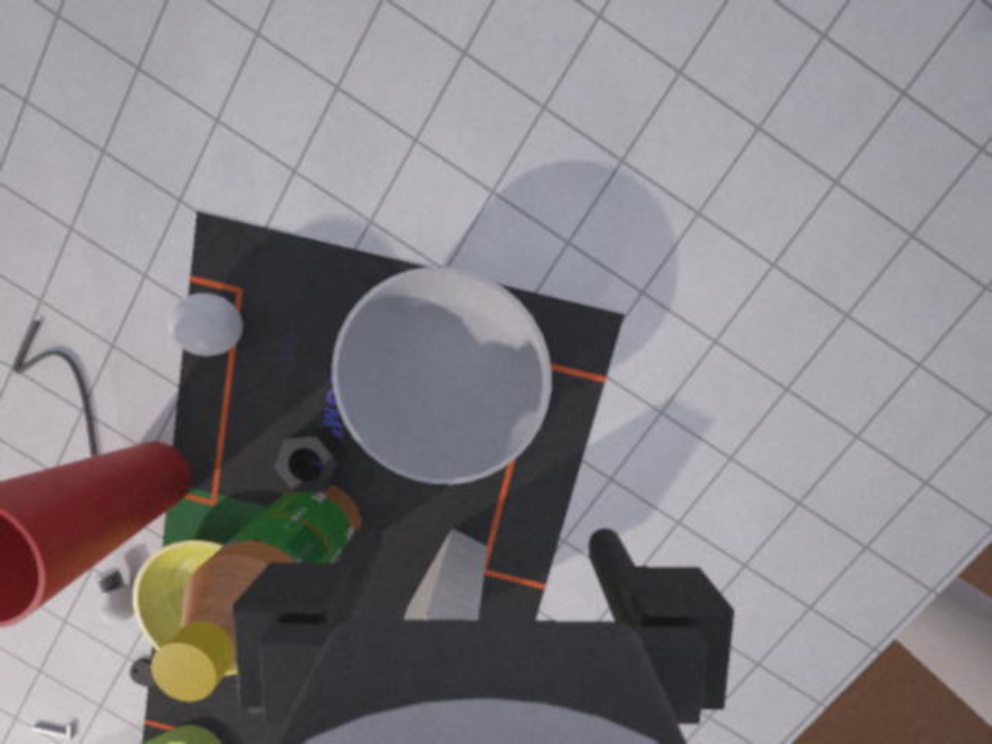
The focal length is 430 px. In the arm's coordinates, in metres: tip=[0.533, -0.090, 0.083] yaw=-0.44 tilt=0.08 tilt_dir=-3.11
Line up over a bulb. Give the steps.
Bulb: pixel (115, 597)
Where the gripper would land: (503, 426)
Error right in the image ≈ -0.288 m
Error up in the image ≈ -0.146 m
Image right, in the arm's axes = (cos(yaw), sin(yaw)) = (cos(-0.44), sin(-0.44)) = (0.905, -0.426)
Image up, in the arm's axes = (-sin(yaw), cos(yaw)) = (0.426, 0.905)
Move = error right · image right + error up · image up = -0.288 · (0.905, -0.426) + (-0.146) · (0.426, 0.905) = (-0.323, -0.009) m
New position = tip + move = (0.533, -0.090) + (-0.323, -0.009) = (0.210, -0.099) m
Distance to move = √((-0.323)² + (-0.009)²) = 0.323 m
Lined up already (within 0.02 m)? 0.323 ≥ 0.02, so no
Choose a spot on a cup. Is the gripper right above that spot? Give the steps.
Cup: pixel (79, 518)
Where the gripper would land: (503, 426)
Error right in the image ≈ -0.226 m
Error up in the image ≈ -0.040 m
Image right, in the arm's axes = (cos(yaw), sin(yaw)) = (cos(-0.44), sin(-0.44)) = (0.905, -0.426)
Image up, in the arm's axes = (-sin(yaw), cos(yaw)) = (0.426, 0.905)
Move = error right · image right + error up · image up = -0.226 · (0.905, -0.426) + (-0.040) · (0.426, 0.905) = (-0.222, 0.060) m
New position = tip + move = (0.533, -0.090) + (-0.222, 0.060) = (0.311, -0.030) m
Distance to move = √((-0.222)² + 0.060²) = 0.230 m
Lined up (within 0.02 m)? 0.230 ≥ 0.02, so no
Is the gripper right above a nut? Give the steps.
Nut: pixel (301, 468)
Where the gripper would land: (503, 426)
Error right in the image ≈ -0.143 m
Error up in the image ≈ -0.040 m
Image right, in the arm's axes = (cos(yaw), sin(yaw)) = (cos(-0.44), sin(-0.44)) = (0.905, -0.426)
Image up, in the arm's axes = (-sin(yaw), cos(yaw)) = (0.426, 0.905)
Move = error right · image right + error up · image up = -0.143 · (0.905, -0.426) + (-0.040) · (0.426, 0.905) = (-0.146, 0.025) m
New position = tip + move = (0.533, -0.090) + (-0.146, 0.025) = (0.387, -0.065) m
Distance to move = √((-0.146)² + 0.025²) = 0.148 m
Lined up (within 0.02 m)? 0.148 ≥ 0.02, so no
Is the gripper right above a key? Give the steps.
Key: pixel (141, 673)
Where the gripper would land: (503, 426)
Error right in the image ≈ -0.290 m
Error up in the image ≈ -0.225 m
Image right, in the arm's axes = (cos(yaw), sin(yaw)) = (cos(-0.44), sin(-0.44)) = (0.905, -0.426)
Image up, in the arm's axes = (-sin(yaw), cos(yaw)) = (0.426, 0.905)
Move = error right · image right + error up · image up = -0.290 · (0.905, -0.426) + (-0.225) · (0.426, 0.905) = (-0.358, -0.080) m
New position = tip + move = (0.533, -0.090) + (-0.358, -0.080) = (0.175, -0.170) m
Distance to move = √((-0.358)² + (-0.080)²) = 0.367 m
Lined up (within 0.02 m)? 0.367 ≥ 0.02, so no
